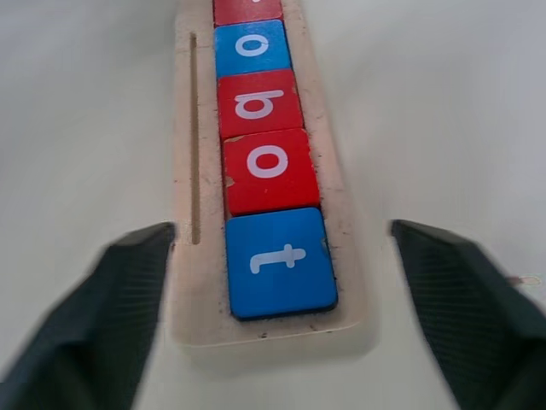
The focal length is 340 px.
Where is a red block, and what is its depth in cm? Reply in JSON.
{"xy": [270, 171], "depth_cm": 11.7}
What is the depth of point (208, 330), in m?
0.099
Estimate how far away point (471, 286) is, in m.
0.067
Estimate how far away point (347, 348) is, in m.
0.105
